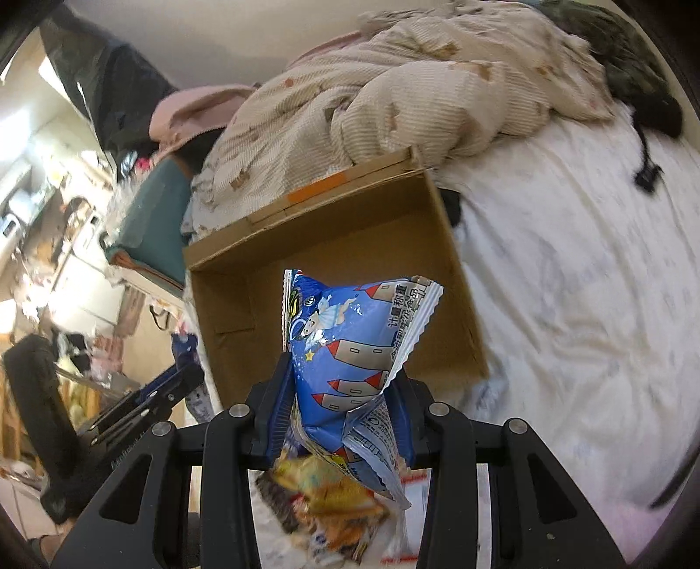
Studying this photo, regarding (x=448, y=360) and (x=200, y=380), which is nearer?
(x=200, y=380)

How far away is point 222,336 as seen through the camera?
310 millimetres

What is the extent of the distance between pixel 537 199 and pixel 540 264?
0.107 m

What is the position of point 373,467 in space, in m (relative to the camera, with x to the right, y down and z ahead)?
(0.014, 0.070, 0.090)

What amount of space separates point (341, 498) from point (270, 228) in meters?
0.274

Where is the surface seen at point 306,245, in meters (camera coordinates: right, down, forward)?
(-0.040, -0.056, 0.331)

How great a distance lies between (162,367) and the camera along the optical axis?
129.2cm

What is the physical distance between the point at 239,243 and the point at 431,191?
0.188 metres

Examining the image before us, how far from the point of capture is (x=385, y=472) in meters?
0.091

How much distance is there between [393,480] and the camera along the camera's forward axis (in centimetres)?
9.1

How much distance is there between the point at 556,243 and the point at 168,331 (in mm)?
1601

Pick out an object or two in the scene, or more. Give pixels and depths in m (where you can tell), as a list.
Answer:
- white floral bedsheet (591, 285)
- puffy blue snack bag (350, 350): 0.098 m
- cardboard box (245, 307): 0.366 m
- teal cushion (153, 223): 0.553 m

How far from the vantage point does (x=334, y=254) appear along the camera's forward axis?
333 millimetres

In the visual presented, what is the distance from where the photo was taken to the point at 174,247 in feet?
2.005

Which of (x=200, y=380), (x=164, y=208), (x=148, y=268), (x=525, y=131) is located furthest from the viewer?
(x=164, y=208)

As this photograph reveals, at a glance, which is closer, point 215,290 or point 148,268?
point 215,290

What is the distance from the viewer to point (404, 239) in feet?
0.995

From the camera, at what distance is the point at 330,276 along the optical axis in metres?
0.334
